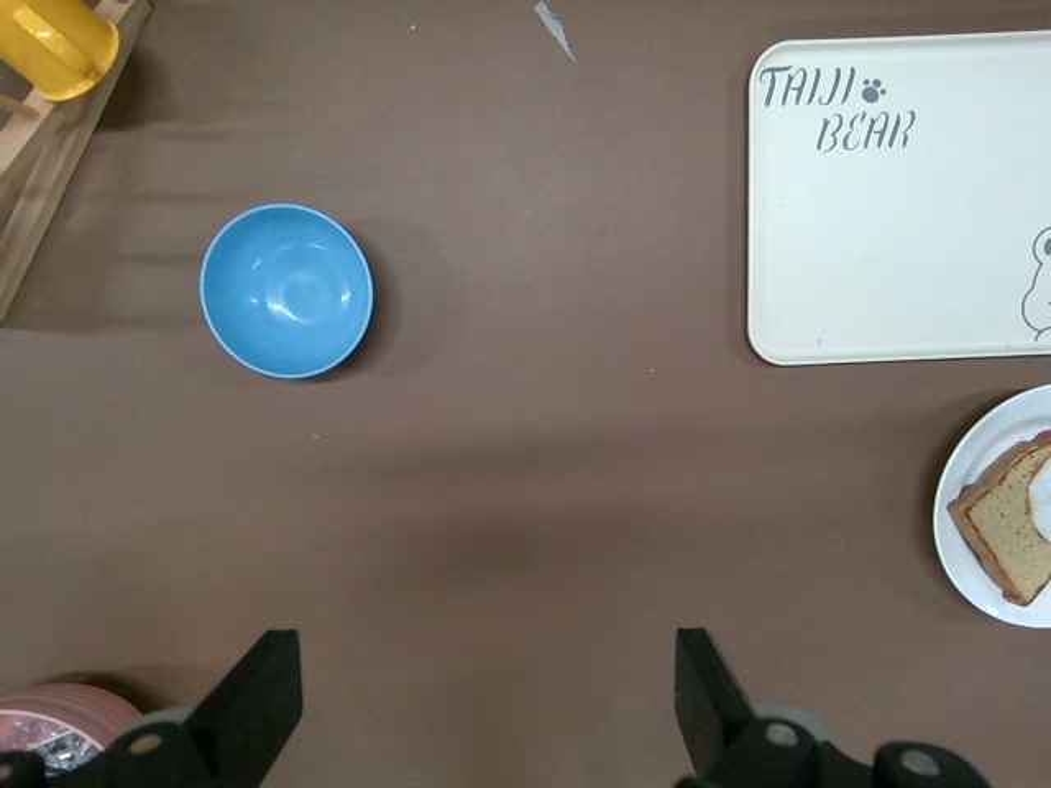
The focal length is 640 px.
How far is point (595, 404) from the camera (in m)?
0.559
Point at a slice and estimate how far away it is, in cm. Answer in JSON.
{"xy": [991, 513], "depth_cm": 54.1}
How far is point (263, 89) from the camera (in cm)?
52.0
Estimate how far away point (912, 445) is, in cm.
56.8
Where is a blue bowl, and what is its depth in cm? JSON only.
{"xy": [286, 283], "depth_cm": 52.9}
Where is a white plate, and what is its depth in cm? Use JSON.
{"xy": [1015, 419], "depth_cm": 55.1}
